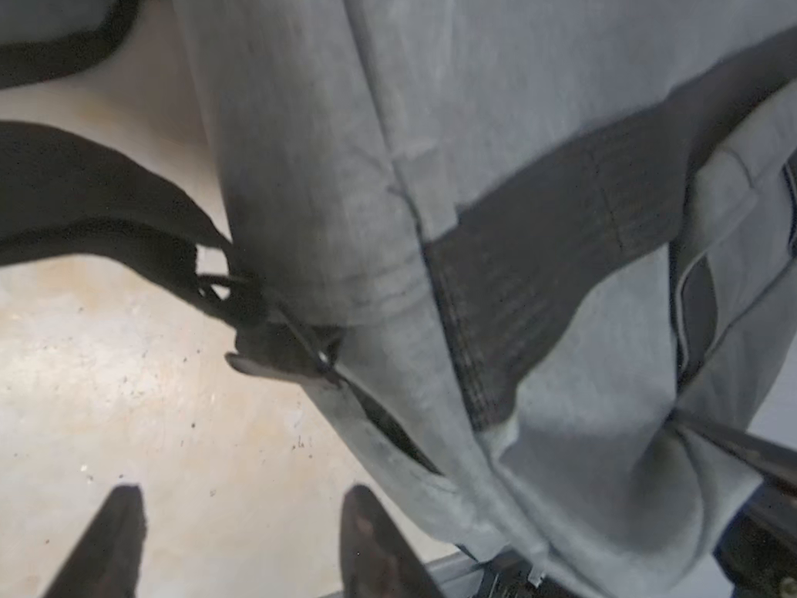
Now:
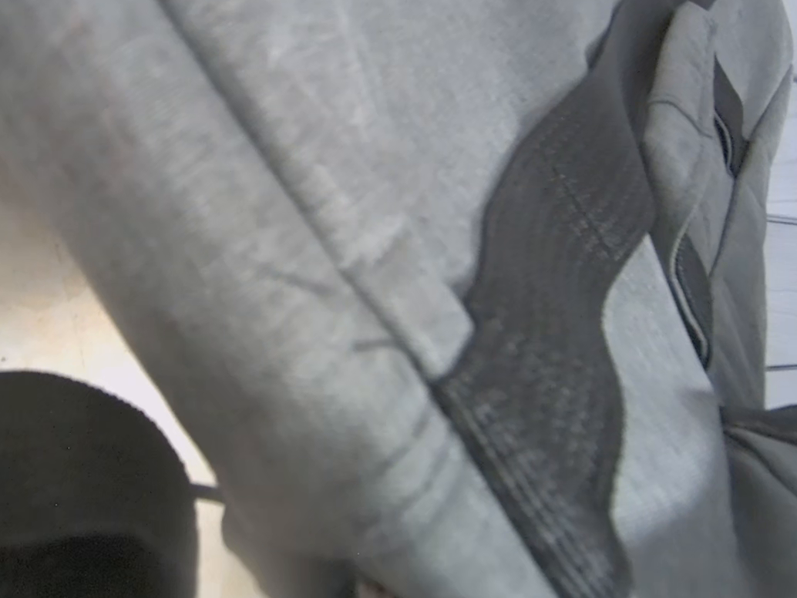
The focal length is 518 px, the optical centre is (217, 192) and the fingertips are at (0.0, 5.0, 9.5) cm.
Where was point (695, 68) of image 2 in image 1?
[779, 134]
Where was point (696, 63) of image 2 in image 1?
[782, 131]
